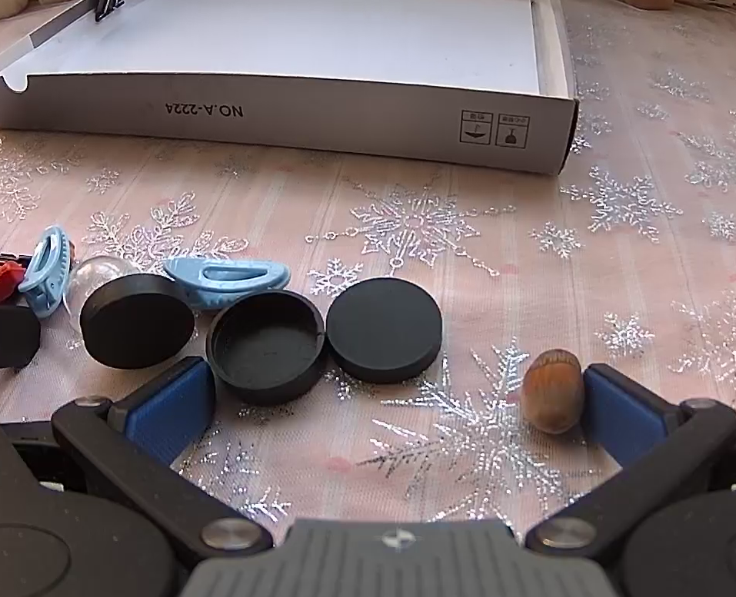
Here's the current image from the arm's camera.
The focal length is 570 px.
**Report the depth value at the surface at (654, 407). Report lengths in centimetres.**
10.0

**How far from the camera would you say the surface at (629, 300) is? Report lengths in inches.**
7.0

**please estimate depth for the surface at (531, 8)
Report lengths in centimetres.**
35.2

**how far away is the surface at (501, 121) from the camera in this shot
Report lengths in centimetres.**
20.8

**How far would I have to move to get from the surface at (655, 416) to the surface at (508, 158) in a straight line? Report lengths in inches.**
5.7

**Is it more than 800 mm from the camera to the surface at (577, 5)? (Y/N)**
N

